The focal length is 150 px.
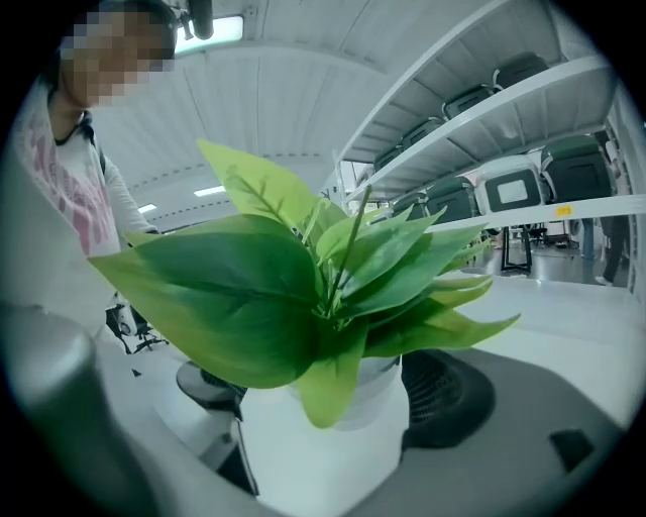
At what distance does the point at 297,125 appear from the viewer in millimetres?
1810

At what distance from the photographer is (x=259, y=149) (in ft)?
7.028

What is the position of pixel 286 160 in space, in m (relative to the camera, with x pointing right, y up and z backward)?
(-0.753, 1.908, -2.530)

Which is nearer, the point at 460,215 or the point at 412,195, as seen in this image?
the point at 460,215

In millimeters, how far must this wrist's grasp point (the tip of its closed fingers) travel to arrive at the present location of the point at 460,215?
891

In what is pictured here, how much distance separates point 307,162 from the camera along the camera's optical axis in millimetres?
2661

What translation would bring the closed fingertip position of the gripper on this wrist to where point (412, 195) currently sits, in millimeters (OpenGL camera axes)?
(589, 495, -798)

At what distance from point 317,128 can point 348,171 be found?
3.540 metres

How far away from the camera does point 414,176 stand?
37.91 inches

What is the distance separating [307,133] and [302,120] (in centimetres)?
30.5

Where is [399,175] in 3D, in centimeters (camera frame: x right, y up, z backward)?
(51.1, 59.9, -92.5)

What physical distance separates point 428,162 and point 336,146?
2147mm

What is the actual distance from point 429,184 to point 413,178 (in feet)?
0.790

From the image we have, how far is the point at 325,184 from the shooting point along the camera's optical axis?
372.6cm

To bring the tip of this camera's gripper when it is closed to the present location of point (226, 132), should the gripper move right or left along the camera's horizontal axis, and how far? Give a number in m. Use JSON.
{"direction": "left", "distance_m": 1.403}

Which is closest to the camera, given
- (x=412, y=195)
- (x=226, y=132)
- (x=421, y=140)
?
(x=421, y=140)

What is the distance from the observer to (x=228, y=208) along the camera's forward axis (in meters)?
3.820

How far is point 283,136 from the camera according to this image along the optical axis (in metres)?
1.981

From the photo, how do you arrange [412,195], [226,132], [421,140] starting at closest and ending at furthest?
1. [421,140]
2. [412,195]
3. [226,132]

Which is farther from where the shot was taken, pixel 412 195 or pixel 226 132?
pixel 226 132

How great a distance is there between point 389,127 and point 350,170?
190.50 inches

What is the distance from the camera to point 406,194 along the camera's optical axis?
1.328 metres

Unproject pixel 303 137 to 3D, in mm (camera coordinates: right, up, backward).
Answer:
(-374, 2029, -2101)

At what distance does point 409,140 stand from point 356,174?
5.171m

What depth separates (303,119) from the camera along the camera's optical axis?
1.710 meters
